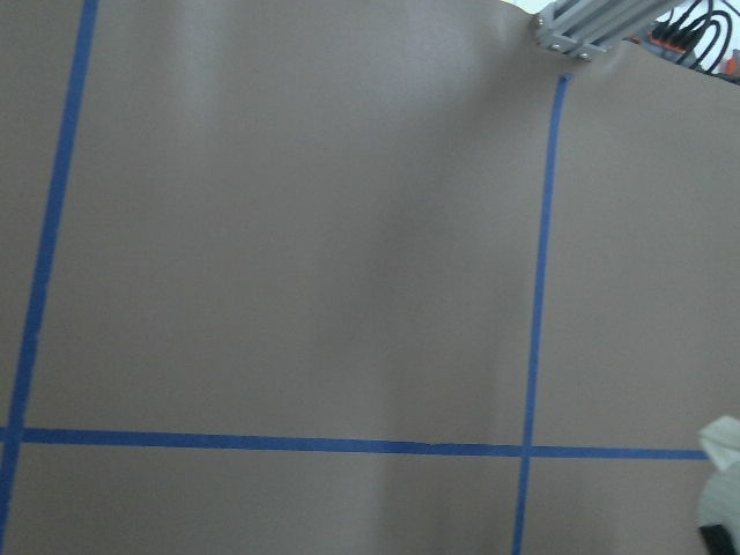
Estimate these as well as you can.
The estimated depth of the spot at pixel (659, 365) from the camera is 534 mm.
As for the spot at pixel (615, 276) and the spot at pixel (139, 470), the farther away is the spot at pixel (615, 276).
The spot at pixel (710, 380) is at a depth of 555 mm.
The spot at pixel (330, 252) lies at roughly 430 mm from the camera.
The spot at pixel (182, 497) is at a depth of 385 mm.
